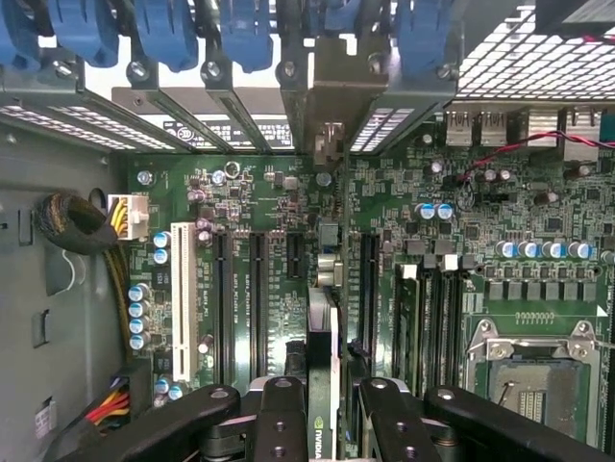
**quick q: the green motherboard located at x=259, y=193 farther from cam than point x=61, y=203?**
Yes

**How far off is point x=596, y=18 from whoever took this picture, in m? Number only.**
0.076

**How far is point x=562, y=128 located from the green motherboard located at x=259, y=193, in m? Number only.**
0.155

